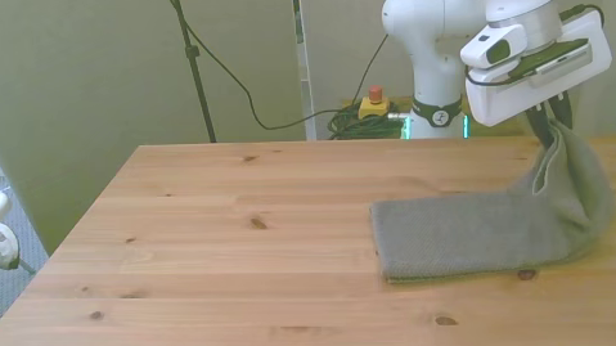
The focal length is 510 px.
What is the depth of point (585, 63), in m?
0.671
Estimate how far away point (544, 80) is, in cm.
66.7
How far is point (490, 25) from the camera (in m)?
0.646
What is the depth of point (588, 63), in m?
0.672
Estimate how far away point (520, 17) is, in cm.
61.2
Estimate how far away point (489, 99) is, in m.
0.659
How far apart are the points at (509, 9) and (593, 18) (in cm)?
13.8
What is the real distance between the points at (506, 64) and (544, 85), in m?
0.070
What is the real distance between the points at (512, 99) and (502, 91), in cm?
1.9
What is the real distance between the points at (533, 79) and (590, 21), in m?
0.103
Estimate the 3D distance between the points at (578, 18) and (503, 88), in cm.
13.4
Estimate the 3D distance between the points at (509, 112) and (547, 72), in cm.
7.0
